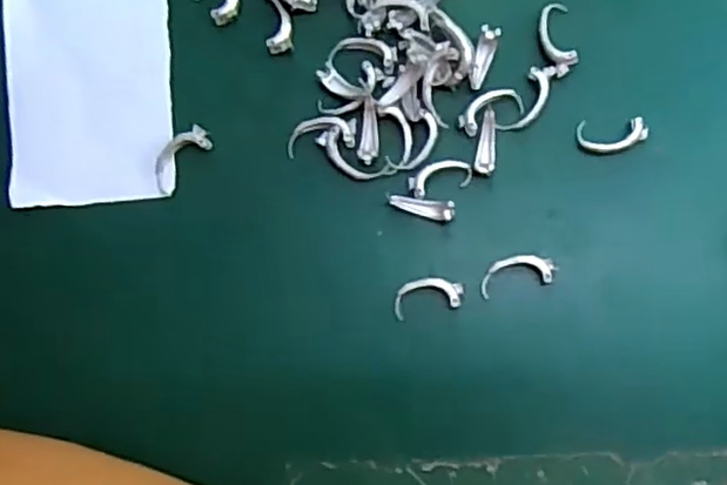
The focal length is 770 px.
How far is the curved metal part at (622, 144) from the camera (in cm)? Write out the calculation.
Endpoints: (575, 141), (648, 133)
Actual span ≈ 2.3 cm
Apparent span = √((648 - 575)² + (141 - 133)²) = 73 px
Distance from the camera = focal length · actual span / apparent span = 770 · 2.3 / 73 = 24.3 cm
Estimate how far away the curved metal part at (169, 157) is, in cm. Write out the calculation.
Endpoints: (207, 131), (156, 186)
Actual span ≈ 2.4 cm
Apparent span = √((207 - 156)² + (186 - 131)²) = 75 px
Distance from the camera = focal length · actual span / apparent span = 770 · 2.4 / 75 = 24.6 cm
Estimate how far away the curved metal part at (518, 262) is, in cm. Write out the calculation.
Endpoints: (480, 286), (557, 268)
Actual span ≈ 2.4 cm
Apparent span = √((557 - 480)² + (286 - 268)²) = 79 px
Distance from the camera = focal length · actual span / apparent span = 770 · 2.4 / 79 = 23.4 cm
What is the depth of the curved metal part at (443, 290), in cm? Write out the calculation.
Endpoints: (393, 304), (463, 288)
Actual span ≈ 2.2 cm
Apparent span = √((463 - 393)² + (304 - 288)²) = 72 px
Distance from the camera = focal length · actual span / apparent span = 770 · 2.2 / 72 = 23.5 cm
